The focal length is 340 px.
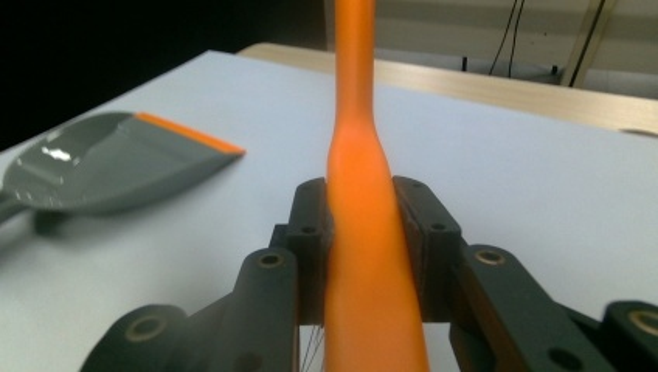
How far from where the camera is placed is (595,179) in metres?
0.23

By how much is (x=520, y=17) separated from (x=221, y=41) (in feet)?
3.28

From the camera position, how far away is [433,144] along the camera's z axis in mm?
280

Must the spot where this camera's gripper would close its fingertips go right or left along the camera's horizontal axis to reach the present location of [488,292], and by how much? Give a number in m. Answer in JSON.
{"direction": "right", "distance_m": 0.018}

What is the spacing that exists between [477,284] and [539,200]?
19.5 centimetres

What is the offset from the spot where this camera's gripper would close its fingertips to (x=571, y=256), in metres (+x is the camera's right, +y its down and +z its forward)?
(0.128, 0.034, 0.076)

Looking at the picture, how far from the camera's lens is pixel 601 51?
3.561 ft

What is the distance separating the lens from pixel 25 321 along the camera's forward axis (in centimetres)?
20.6

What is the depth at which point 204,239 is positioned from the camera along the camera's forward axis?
23.6 cm

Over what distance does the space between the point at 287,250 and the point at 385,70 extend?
409 millimetres

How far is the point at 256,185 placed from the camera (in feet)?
0.90

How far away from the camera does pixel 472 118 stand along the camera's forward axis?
29.9 cm

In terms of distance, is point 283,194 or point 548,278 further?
point 283,194

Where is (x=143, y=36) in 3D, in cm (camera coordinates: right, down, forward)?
(-52.0, -41.9, 94.1)

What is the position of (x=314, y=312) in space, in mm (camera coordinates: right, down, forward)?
(-3, 29, 77)

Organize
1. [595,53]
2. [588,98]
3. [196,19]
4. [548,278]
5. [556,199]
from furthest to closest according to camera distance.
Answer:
[595,53]
[196,19]
[588,98]
[556,199]
[548,278]

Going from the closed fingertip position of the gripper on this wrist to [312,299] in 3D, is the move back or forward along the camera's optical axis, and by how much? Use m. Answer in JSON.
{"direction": "back", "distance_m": 0.036}

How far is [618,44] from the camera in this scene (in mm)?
1049

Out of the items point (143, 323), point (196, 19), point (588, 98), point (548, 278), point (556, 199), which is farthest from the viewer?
point (196, 19)

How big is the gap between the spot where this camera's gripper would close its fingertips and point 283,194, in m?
0.15

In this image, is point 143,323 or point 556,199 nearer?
point 143,323

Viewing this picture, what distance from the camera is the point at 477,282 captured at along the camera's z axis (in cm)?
6.1

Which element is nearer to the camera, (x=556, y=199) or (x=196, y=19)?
(x=556, y=199)

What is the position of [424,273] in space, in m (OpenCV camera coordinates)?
(0.021, 0.020, 0.075)

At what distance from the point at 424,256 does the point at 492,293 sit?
1.9cm

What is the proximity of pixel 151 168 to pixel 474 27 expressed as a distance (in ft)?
4.16
